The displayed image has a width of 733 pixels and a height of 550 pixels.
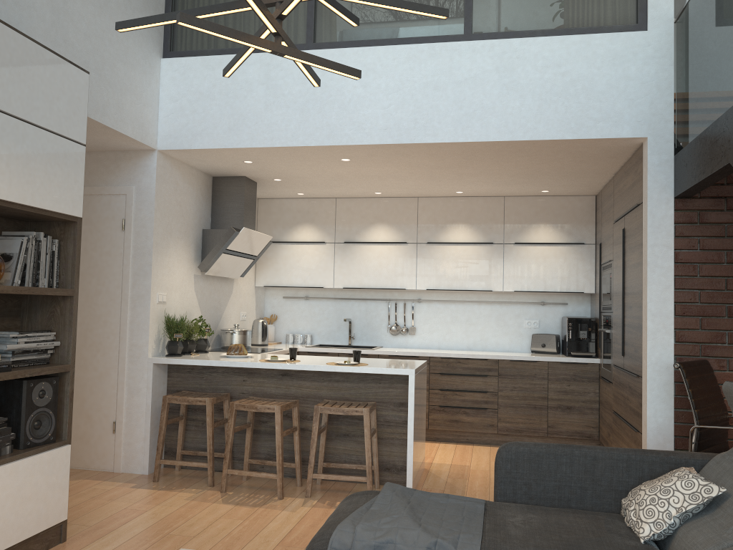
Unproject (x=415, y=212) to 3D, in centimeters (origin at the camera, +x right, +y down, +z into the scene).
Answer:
(50, -64, 646)

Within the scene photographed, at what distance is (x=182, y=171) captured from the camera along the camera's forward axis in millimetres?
5152

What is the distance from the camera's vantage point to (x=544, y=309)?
21.2 feet

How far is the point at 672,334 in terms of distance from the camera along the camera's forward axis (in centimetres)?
399

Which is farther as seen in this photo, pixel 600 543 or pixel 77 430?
pixel 77 430

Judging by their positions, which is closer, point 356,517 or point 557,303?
point 356,517

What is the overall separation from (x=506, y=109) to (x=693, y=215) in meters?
1.37

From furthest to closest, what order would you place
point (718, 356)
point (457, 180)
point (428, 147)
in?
point (457, 180), point (428, 147), point (718, 356)

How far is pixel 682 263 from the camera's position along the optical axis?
13.2 feet

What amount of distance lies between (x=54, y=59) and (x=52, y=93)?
0.55ft

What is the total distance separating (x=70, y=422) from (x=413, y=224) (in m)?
3.94

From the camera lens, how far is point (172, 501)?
13.2 ft

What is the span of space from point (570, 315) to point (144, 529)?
4493 mm

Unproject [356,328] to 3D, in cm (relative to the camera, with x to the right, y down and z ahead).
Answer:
(-10, 57, 683)

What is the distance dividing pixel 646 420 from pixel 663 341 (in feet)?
1.68

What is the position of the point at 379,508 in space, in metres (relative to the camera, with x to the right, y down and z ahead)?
(0.05, 0.95, 2.58)

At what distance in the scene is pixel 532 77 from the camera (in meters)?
4.25

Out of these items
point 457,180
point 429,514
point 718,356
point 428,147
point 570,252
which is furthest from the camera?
point 570,252

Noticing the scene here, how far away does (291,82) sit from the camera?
4584mm

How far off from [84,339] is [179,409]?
884mm

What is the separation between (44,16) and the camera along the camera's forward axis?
3559 mm

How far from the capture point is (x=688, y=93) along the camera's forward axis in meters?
3.92

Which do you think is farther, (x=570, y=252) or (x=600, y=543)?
(x=570, y=252)
